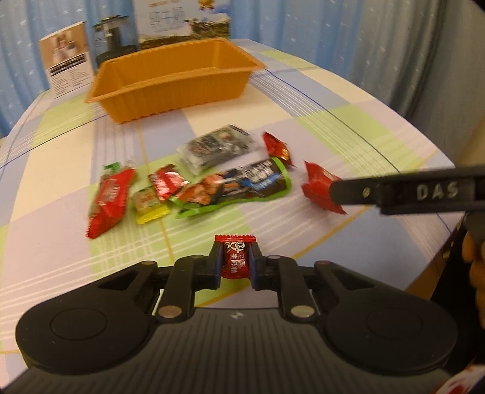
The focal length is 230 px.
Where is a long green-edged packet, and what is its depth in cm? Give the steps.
Location: (265, 179)
Edges: (176, 204), (287, 174)
Apparent span = √((287 - 176)² + (204 - 174)²) = 115 px
Physical span ≈ 10.7 cm
Depth = focal length × physical span / apparent span = 230 × 10.7 / 115 = 21.4 cm
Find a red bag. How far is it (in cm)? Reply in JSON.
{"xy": [320, 179], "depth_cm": 19.0}
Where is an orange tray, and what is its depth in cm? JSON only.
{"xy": [148, 84], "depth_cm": 26.1}
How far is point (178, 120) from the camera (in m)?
0.314
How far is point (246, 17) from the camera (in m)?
0.685
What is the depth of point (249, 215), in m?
0.206
